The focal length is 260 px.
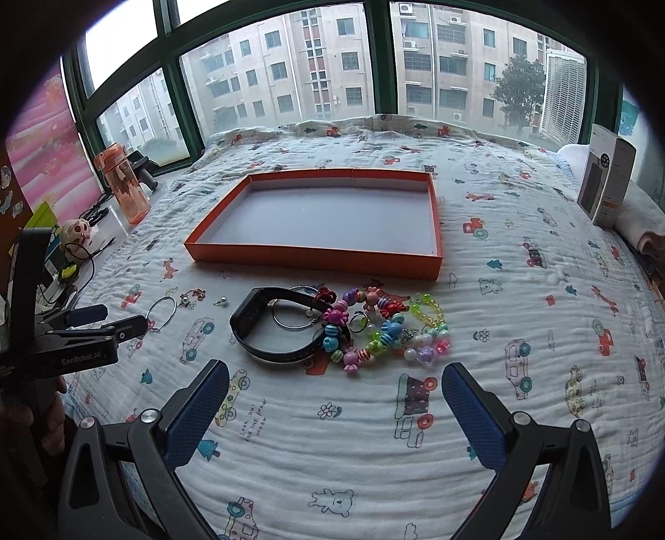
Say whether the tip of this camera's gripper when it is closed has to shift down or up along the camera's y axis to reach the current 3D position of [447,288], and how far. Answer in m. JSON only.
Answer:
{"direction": "up", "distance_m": 0.035}

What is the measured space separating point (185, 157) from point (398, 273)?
895 millimetres

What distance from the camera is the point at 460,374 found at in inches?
3.49

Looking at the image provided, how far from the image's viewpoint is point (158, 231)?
0.389 metres

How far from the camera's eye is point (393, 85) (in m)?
0.459

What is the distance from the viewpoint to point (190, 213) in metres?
0.404

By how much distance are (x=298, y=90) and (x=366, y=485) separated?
2.524ft

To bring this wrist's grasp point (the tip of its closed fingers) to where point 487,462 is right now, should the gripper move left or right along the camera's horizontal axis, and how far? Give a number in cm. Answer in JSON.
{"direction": "right", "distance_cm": 4.9}

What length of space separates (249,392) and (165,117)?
0.948m

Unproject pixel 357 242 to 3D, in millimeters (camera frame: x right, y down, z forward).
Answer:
(26, -51, 283)

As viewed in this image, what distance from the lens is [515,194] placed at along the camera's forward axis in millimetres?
330

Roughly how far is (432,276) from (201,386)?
211 mm

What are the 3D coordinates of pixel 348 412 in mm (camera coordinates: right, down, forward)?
(10, 87, 163)

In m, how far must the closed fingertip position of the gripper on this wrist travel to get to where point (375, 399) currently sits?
0.064

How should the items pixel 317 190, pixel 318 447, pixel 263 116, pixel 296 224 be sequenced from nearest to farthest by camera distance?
pixel 318 447
pixel 296 224
pixel 317 190
pixel 263 116

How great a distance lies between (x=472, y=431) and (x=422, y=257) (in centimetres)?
16.6

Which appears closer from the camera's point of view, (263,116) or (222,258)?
(222,258)

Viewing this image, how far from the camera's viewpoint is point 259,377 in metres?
0.189

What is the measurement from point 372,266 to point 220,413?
18.6 centimetres

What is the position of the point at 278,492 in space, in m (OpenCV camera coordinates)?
(-0.036, 0.133, 0.124)

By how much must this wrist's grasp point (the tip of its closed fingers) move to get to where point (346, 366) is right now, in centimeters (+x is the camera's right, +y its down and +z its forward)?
(0.8, 2.3, 5.7)

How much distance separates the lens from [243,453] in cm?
14.5

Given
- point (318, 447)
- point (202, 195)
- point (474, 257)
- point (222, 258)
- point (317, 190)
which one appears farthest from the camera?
point (202, 195)

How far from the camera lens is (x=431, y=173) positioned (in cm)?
39.1

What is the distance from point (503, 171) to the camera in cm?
37.9

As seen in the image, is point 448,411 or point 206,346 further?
point 206,346
